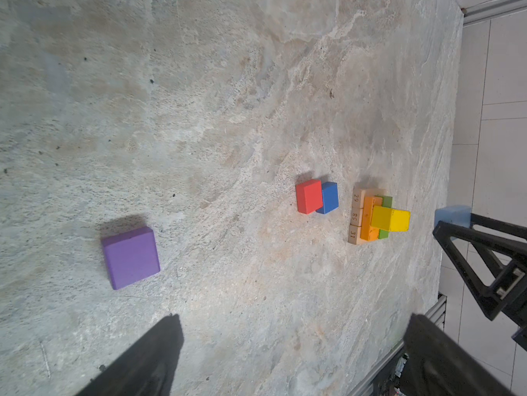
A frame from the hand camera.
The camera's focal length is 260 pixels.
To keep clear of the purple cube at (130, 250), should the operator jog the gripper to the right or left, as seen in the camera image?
Right.
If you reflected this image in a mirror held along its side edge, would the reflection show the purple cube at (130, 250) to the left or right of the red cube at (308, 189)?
Right.
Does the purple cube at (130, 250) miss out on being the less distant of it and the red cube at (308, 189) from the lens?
No.
